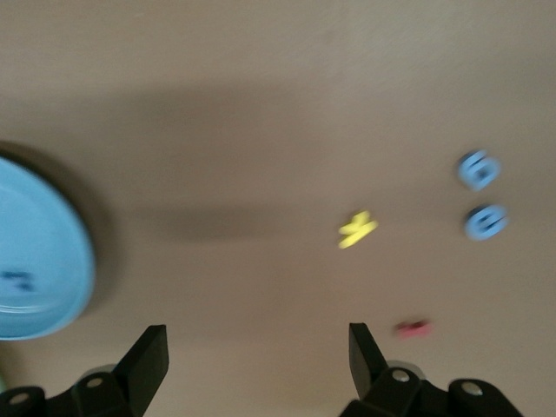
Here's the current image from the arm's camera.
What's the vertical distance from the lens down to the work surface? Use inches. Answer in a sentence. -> It's 11.6 inches up.
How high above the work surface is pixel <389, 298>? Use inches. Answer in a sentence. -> It's 0.0 inches up.
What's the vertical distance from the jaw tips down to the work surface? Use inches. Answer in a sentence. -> The tips are 6.5 inches up.
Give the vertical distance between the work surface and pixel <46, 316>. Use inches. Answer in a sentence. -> It's 0.8 inches up.
